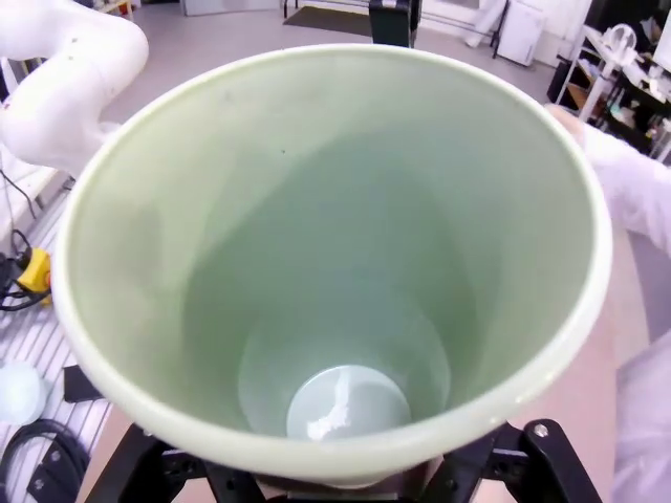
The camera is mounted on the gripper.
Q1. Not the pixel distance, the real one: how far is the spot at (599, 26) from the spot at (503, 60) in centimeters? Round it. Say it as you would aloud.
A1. one hundred eight centimetres

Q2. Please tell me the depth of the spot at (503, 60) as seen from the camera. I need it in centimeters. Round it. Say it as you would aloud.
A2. two hundred ninety-one centimetres

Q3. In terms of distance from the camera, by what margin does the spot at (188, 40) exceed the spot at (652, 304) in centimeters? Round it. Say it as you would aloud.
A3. one hundred twenty-eight centimetres

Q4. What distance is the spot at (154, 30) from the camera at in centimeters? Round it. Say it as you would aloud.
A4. two hundred ninety-six centimetres

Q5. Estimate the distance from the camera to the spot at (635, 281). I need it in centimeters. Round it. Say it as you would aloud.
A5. one hundred fifty-seven centimetres

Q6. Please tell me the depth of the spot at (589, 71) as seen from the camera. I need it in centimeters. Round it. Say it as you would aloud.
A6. two hundred one centimetres

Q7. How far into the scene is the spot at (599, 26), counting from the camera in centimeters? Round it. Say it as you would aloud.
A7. two hundred forty-five centimetres

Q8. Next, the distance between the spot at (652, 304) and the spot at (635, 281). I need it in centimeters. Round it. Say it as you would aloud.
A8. sixteen centimetres

